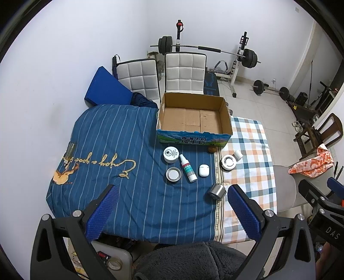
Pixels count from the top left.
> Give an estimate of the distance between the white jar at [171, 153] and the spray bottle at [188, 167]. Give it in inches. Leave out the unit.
3.7
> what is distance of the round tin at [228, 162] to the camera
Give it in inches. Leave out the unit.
22.0
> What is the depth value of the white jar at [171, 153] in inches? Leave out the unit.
22.2
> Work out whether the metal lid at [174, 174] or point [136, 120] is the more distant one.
point [136, 120]
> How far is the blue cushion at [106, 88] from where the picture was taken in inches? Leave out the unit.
31.9
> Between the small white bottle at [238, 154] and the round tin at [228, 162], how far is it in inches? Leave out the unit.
2.6
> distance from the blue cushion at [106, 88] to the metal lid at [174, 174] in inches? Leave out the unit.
30.5
